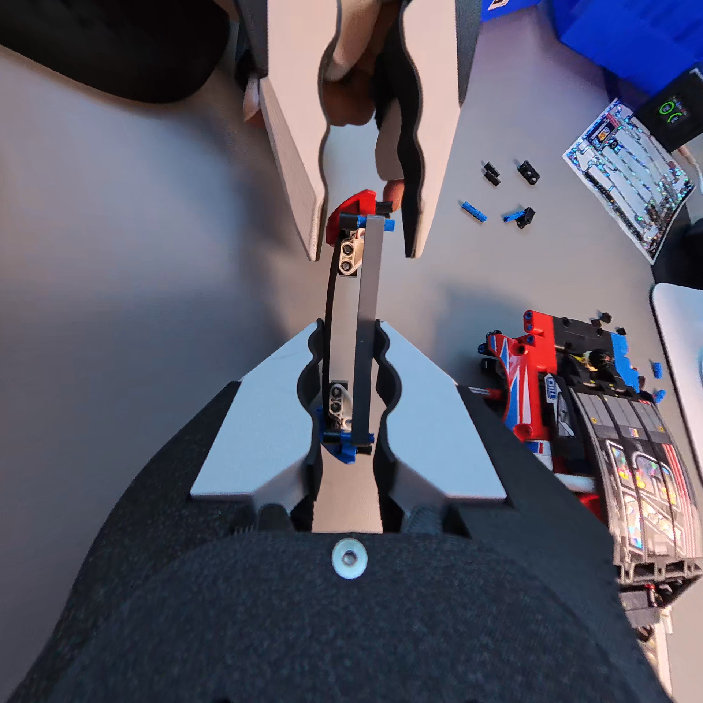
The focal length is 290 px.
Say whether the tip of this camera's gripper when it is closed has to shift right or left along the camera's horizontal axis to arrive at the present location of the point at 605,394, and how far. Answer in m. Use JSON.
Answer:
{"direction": "right", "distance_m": 0.149}

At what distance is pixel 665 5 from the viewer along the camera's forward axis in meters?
0.337

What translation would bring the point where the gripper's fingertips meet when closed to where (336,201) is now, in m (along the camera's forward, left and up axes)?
(0.060, 0.011, 0.093)

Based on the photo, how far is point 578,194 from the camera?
0.318m

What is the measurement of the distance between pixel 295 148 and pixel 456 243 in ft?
0.555

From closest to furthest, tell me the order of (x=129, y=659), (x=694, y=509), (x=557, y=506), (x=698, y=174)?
(x=129, y=659), (x=557, y=506), (x=694, y=509), (x=698, y=174)

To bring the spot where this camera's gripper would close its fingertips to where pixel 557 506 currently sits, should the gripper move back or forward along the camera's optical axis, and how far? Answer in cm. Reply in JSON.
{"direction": "back", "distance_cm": 9.2}

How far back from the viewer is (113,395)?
0.144 meters

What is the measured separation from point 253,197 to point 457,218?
16.4cm

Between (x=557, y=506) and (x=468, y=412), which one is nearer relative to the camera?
(x=557, y=506)

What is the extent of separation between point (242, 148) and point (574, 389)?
0.253 metres

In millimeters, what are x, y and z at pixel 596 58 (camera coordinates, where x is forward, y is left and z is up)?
(393, -327, 391)

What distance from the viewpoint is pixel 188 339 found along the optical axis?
160 mm

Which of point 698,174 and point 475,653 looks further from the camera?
point 698,174

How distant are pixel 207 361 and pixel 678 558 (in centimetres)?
26.1

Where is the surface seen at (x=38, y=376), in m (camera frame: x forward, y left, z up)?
(0.136, 0.144, -0.012)

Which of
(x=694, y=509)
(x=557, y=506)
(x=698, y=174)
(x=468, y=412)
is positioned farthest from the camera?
(x=698, y=174)

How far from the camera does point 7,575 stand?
119 mm

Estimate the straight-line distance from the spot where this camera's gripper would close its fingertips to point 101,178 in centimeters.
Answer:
16.1

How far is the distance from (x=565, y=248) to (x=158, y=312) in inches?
13.73

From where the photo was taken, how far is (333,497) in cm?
16.7

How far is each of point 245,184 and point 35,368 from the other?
15.0 centimetres

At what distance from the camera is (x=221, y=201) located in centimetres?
18.4

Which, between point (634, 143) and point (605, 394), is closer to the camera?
point (605, 394)

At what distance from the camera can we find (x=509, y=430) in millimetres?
78

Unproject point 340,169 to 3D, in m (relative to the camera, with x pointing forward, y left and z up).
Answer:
(0.220, 0.008, 0.135)

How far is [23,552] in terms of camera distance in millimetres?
122
